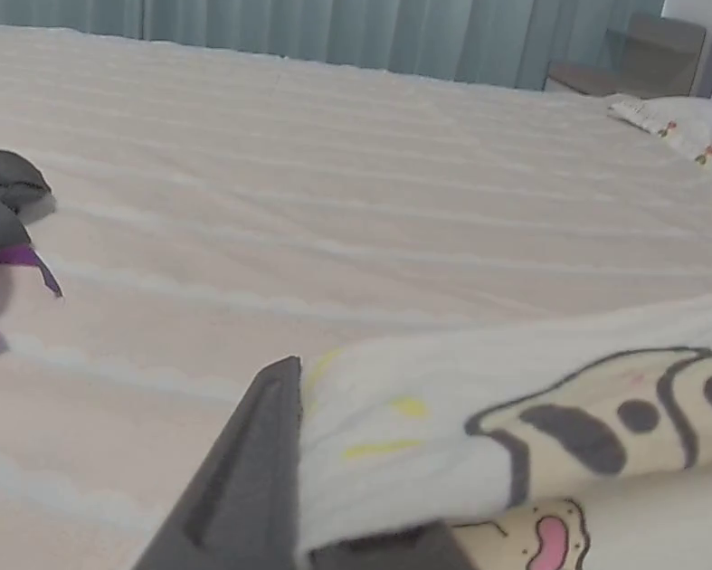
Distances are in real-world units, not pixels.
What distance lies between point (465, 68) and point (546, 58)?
301 mm

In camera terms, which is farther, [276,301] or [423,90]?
[423,90]

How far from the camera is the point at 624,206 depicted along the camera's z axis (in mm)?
543

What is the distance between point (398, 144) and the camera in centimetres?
60.0

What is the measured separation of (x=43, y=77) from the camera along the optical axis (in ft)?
1.948

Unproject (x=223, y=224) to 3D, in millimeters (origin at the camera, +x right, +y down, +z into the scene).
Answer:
(-109, -47, 378)

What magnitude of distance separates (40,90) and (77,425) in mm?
568

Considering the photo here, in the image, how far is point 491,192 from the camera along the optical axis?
0.517 meters

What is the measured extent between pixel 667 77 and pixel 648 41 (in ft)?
0.418

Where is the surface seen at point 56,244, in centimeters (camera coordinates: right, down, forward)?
(-22.0, -1.8, 30.9)

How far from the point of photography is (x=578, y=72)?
4.381ft

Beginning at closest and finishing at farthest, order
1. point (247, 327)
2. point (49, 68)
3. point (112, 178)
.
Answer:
point (247, 327) < point (112, 178) < point (49, 68)

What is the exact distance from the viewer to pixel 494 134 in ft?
2.298

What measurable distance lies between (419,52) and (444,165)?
33.82 inches

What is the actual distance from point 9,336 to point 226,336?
0.129m

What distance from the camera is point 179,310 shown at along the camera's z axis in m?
0.292

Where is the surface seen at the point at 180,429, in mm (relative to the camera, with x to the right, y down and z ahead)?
(-83, 75, 229)

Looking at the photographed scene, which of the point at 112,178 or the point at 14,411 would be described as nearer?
the point at 14,411

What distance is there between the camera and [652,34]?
1.195 metres

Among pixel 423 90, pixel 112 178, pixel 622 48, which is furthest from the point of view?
pixel 622 48

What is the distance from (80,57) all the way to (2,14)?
2.575ft

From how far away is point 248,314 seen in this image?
0.302 metres
